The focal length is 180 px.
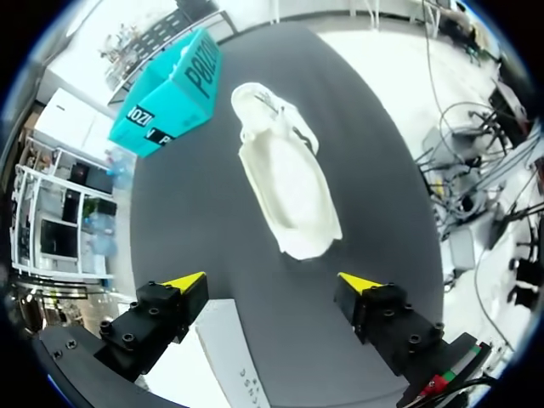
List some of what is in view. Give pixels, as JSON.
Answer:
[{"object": "white shoe", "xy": [289, 182]}]

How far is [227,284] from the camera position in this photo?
284mm

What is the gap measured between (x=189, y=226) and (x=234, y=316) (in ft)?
0.637

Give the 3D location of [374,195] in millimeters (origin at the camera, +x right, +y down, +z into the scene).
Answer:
(154, -19, 242)

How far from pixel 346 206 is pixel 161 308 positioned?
0.836 ft

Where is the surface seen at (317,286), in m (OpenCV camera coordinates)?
(0.066, 0.115, 0.242)

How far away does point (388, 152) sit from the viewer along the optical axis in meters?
0.245

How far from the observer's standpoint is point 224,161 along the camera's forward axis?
338mm

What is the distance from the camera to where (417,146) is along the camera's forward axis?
0.875 meters

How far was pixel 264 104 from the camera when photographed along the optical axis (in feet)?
0.552

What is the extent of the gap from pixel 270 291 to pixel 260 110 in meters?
0.252

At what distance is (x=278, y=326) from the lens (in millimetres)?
244

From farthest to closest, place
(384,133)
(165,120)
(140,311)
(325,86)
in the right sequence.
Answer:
(165,120) → (325,86) → (384,133) → (140,311)

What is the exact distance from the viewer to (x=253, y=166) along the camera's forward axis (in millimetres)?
202

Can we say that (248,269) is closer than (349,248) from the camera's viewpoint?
No

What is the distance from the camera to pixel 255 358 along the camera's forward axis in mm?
239

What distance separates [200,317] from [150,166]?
0.449 metres

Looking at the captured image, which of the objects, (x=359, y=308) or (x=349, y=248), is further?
(x=349, y=248)
